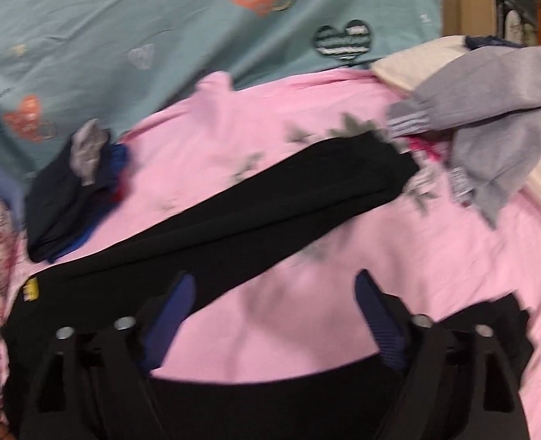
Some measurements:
[request] The black pants at [279, 206] vs the teal heart-print sheet at [162, 35]: is the first one farther from the camera? Answer yes or no.
[reply] no
[request] Would the pink sheet at [376, 260] be more than 0.14 m from the camera in this shot? Answer yes or no.
[reply] yes
[request] What's the as-the-crow-flies distance from the teal heart-print sheet at [162, 35] to the black pants at [279, 206], in m?
[reply] 0.388
